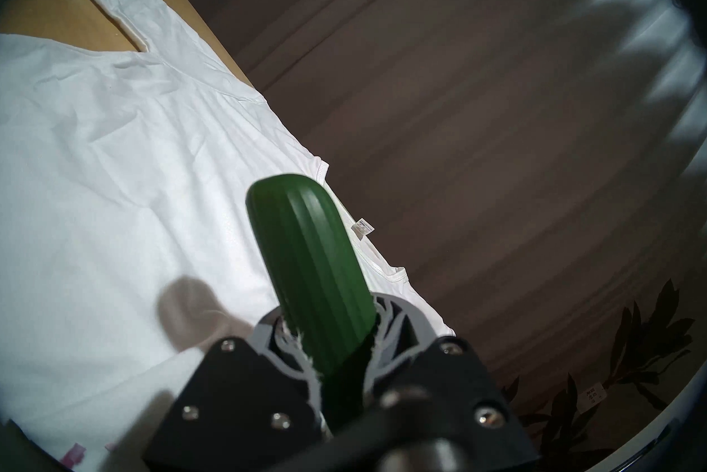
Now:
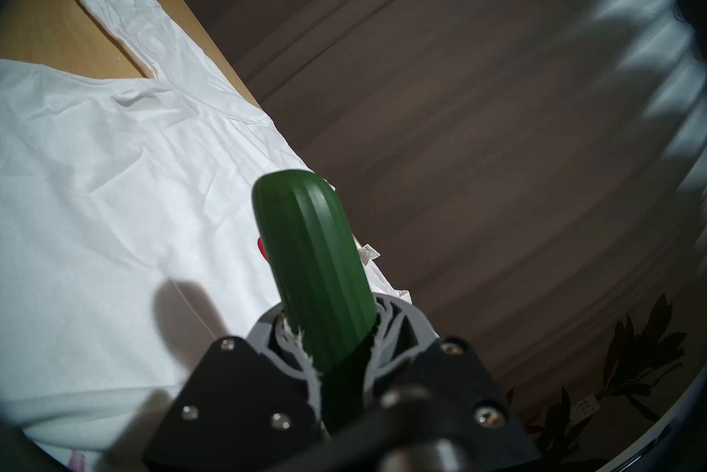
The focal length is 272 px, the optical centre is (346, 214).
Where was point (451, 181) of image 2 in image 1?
[451, 166]
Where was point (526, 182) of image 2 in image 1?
[527, 167]
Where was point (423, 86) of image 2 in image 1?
[421, 71]
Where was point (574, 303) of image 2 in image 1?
[577, 288]
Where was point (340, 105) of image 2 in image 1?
[339, 93]
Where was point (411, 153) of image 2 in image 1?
[411, 139]
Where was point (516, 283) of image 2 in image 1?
[518, 268]
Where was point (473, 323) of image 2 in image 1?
[476, 308]
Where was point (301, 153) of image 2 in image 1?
[301, 141]
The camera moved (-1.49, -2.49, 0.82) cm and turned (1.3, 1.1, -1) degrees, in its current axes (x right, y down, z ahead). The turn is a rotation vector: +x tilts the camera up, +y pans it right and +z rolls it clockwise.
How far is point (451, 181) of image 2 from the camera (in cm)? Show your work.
Match in image 1: (451, 166)
Lens distortion: small
Without the rotation = (451, 166) rotated by (-1.3, -1.1, 1) degrees = (445, 174)
Shift in y = 174 - 181 = -7 px, too small to triangulate
Depth ≈ 98.3 cm
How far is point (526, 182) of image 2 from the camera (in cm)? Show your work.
Match in image 1: (527, 167)
Lens distortion: too large to triangulate
Depth ≈ 93.9 cm
